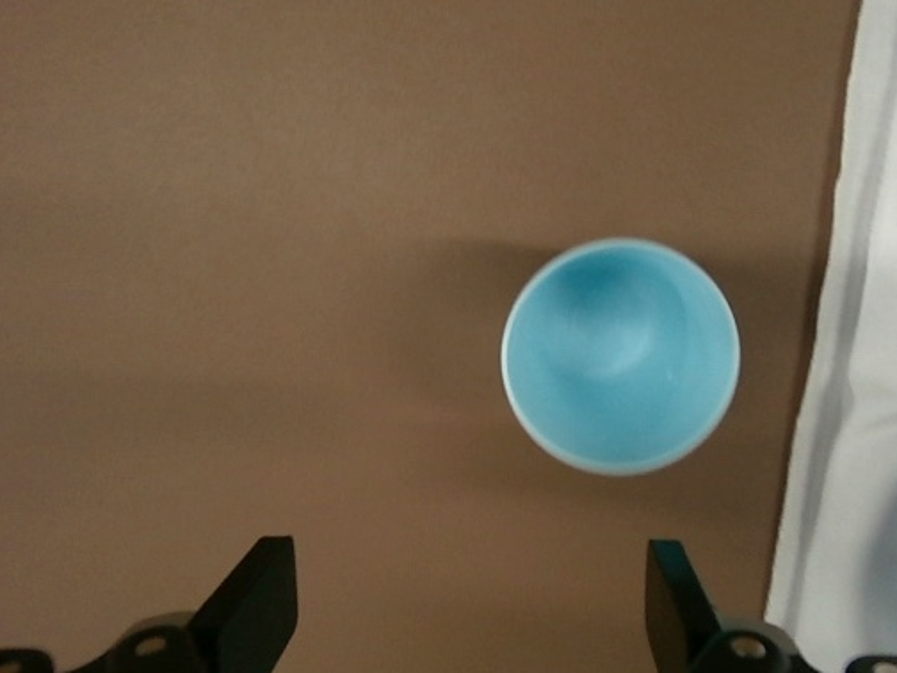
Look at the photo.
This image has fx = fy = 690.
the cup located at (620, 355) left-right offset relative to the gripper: Right 5.7 centimetres.
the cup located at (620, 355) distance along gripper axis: 14.0 centimetres.
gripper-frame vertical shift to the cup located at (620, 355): Up 3.8 centimetres.
